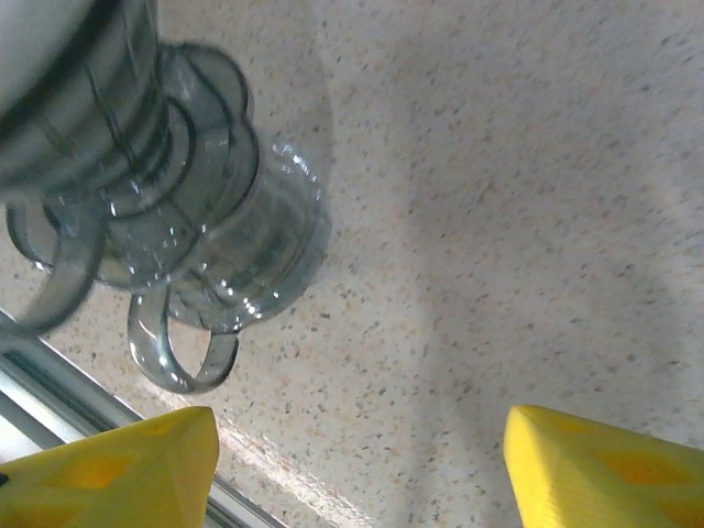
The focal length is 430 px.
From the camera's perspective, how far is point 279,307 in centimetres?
21.2

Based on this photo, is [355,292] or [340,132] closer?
[355,292]

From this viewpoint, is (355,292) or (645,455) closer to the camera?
(645,455)

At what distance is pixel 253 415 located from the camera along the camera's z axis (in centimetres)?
22.1

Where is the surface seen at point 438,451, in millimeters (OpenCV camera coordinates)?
(40, 87, 204)

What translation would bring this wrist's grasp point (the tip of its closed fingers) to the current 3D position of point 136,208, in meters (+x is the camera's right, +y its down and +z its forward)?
(-0.067, -0.053, 0.037)

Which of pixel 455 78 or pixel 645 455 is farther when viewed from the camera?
pixel 455 78

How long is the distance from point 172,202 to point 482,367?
0.16 metres

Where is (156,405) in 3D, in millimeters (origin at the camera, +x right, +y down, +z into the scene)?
(-106, 73, 230)

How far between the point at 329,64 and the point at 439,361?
0.19 m

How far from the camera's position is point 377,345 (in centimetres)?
22.0

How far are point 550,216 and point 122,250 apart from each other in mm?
196

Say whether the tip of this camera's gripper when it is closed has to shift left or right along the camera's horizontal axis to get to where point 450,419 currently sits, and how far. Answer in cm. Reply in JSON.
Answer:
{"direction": "right", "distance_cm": 4.5}

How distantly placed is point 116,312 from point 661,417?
284 mm

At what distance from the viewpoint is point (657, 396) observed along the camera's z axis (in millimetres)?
195

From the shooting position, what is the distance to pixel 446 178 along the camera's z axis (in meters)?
0.23

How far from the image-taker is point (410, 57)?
0.839 feet

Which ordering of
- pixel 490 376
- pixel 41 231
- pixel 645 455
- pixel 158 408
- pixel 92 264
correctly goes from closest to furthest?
pixel 645 455 < pixel 92 264 < pixel 41 231 < pixel 490 376 < pixel 158 408

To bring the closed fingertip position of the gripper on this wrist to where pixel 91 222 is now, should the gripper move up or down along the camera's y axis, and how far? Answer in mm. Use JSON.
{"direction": "up", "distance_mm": 47}

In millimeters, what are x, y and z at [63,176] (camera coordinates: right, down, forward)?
(-64, -20, 94)

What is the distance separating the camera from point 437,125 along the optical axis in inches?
9.57

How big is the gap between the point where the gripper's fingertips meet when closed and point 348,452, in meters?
0.13

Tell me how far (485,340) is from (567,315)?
41 mm

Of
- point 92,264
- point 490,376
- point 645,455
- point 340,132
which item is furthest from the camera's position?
point 340,132

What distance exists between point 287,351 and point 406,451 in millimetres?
77

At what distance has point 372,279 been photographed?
0.748 feet

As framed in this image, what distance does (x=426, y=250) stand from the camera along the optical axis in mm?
227
